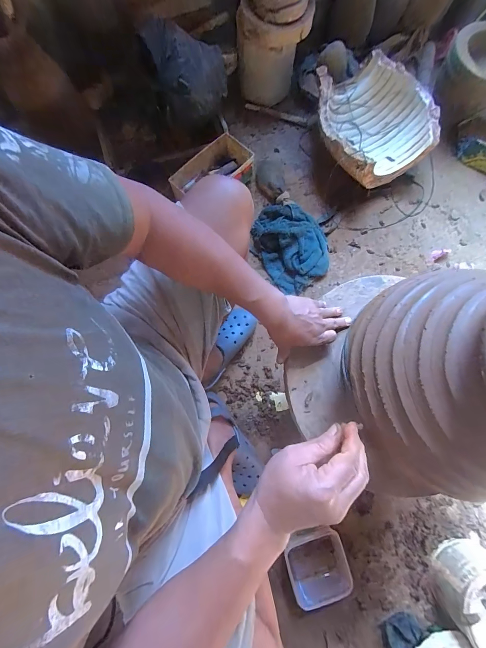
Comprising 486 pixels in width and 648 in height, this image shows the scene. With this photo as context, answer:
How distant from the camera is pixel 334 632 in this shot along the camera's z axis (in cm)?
67.2

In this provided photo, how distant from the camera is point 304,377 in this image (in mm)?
543

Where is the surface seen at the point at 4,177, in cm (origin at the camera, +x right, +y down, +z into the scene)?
(-15.5, -9.5, 18.8)

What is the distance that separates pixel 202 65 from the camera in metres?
0.703

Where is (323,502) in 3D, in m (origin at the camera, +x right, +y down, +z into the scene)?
(0.078, 0.172, 0.279)

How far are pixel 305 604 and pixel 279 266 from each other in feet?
2.664

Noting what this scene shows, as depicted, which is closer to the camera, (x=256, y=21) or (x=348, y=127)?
(x=256, y=21)

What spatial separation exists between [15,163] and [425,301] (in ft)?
1.292

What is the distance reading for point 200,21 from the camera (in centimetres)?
84.4

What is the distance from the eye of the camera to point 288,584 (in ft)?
2.374

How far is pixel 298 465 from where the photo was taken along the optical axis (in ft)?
1.014

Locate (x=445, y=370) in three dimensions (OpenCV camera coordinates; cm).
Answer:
(20.0, 4.5, 28.5)

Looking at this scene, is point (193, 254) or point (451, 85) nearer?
point (193, 254)

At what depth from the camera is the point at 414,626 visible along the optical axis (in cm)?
66.4

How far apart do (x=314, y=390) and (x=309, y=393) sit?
0.012 meters

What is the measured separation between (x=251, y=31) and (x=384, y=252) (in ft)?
2.326

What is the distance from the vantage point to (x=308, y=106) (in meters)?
0.918

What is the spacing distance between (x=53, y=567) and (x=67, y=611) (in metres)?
0.049

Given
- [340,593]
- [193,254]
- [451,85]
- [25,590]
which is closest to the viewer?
[25,590]

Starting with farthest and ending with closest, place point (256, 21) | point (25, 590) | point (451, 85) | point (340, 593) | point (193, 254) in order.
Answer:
point (451, 85), point (256, 21), point (340, 593), point (193, 254), point (25, 590)

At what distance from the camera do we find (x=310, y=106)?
0.917 m

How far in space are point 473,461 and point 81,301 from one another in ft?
1.298

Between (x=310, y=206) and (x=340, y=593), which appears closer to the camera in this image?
(x=340, y=593)
